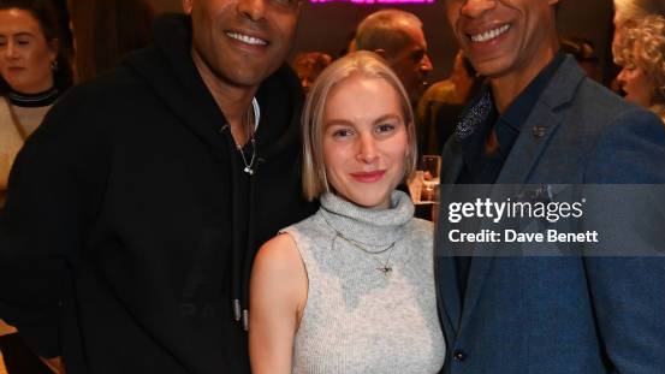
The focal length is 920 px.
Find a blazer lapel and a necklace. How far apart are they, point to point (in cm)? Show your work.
Blazer lapel: at (528, 158), depth ≈ 151.5 cm
Necklace: at (367, 250), depth ≈ 166.8 cm
Difference across the image ≈ 31.6 cm
Depth difference = 166.8 − 151.5 = 15.3 cm
Distance = √(difference across the image² + depth difference²) = √(31.6² + 15.3²) = 35.1 cm
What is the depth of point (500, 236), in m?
1.520
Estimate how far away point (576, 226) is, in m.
1.454
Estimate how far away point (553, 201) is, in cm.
147.1
